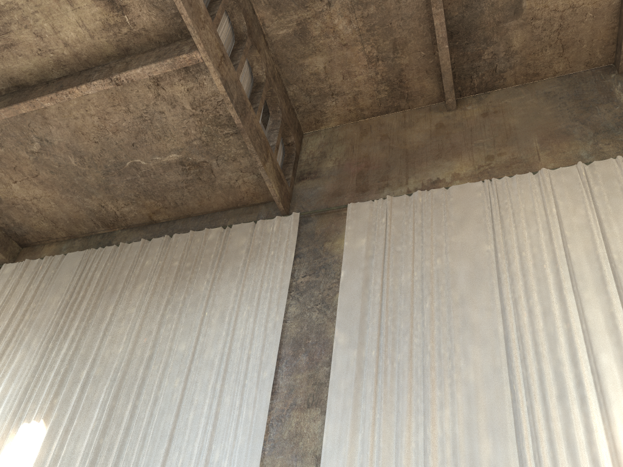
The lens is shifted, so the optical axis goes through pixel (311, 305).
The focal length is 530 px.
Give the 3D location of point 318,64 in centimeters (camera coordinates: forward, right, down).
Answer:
(1105, 14, -500)

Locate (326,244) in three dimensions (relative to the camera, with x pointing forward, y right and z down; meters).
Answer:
(10.01, 0.28, -1.14)

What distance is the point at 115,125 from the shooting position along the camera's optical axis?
33.3 feet

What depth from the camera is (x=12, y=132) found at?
34.5 ft

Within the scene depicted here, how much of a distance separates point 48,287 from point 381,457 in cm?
857

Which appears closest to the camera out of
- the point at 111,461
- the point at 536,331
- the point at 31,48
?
the point at 536,331

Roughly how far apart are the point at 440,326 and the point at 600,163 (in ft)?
13.1

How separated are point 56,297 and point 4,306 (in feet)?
4.59

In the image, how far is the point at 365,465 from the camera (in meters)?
6.99

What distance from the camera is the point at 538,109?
10.3 meters

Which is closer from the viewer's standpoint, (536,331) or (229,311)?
(536,331)

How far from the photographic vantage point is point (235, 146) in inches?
404

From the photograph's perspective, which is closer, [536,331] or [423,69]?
[536,331]

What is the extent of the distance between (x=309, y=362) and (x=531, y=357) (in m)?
3.28

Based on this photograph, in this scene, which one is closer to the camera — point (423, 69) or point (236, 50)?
point (236, 50)

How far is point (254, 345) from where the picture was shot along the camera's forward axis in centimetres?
893

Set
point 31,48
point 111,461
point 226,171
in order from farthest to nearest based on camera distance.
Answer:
point 226,171, point 31,48, point 111,461

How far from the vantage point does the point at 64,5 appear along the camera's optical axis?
8.40m

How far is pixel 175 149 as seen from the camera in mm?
10463

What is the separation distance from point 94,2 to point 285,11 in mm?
3598

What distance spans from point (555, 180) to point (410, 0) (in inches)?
170

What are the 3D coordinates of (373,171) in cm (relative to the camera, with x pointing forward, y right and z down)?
(1083, 125, -272)

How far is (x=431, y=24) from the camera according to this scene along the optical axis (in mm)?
10187
